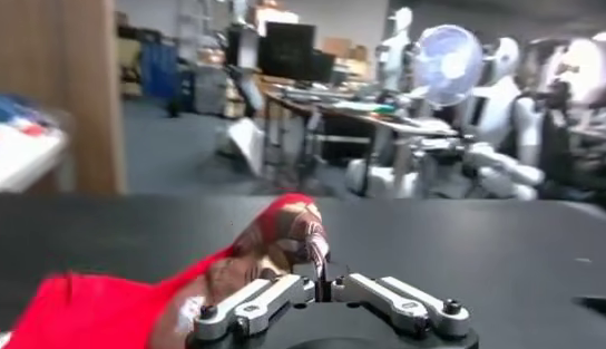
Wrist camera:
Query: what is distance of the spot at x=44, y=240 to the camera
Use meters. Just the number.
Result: 0.429
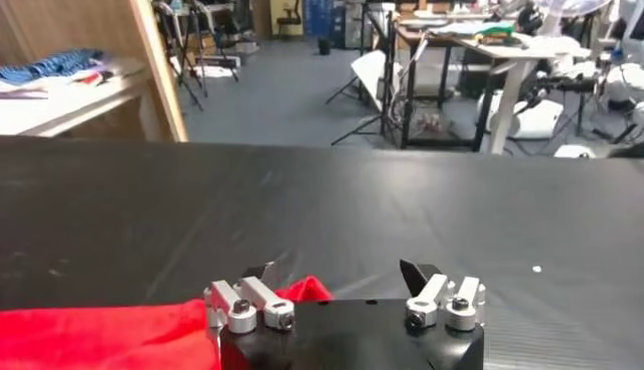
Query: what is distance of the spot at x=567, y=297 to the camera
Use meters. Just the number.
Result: 0.282
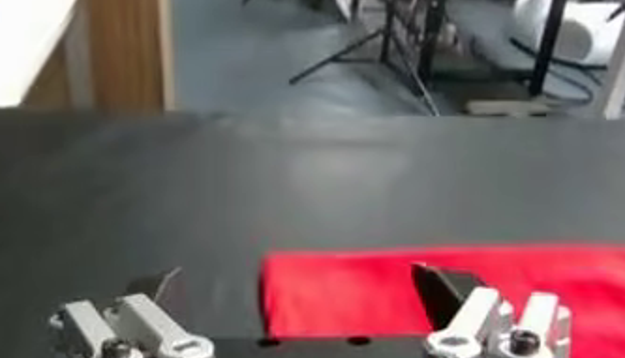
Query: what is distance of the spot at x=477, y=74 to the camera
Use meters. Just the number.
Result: 2.660
